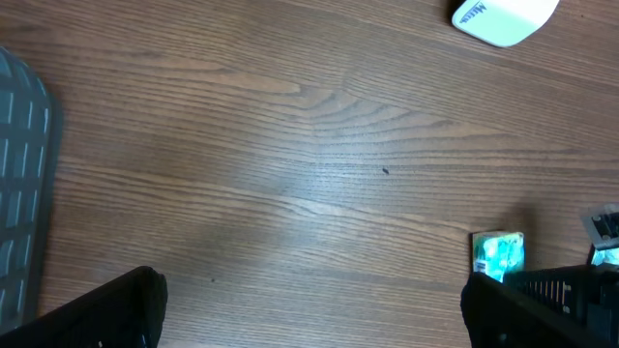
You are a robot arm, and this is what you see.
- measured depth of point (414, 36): 36.8 cm
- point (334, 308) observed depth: 34.3 cm
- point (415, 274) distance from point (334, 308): 10.2 cm
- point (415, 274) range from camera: 36.0 cm
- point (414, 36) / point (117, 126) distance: 34.0 cm
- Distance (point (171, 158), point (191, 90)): 7.3 cm
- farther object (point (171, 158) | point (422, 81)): Point (422, 81)
